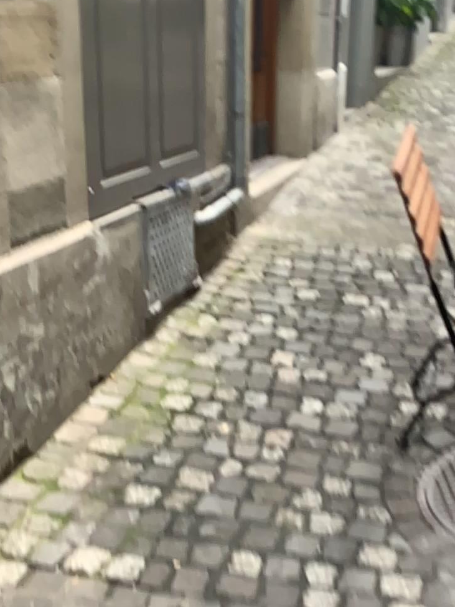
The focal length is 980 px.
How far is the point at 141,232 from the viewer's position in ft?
11.2

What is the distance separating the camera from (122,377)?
326 cm

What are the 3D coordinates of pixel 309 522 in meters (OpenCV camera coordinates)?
(0.22, 0.58, 2.55)

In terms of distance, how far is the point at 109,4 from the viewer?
3.05 metres

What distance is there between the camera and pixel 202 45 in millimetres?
3902

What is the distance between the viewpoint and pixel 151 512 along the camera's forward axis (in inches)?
101

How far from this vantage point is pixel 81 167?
2958mm

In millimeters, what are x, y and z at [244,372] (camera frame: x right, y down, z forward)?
(58, 236, 3342)

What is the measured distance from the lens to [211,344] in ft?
11.6

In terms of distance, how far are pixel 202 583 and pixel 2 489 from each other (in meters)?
0.65

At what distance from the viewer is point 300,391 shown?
10.6 feet

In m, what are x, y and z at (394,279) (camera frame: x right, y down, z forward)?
(0.72, -0.11, 4.23)

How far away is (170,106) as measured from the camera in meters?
3.63
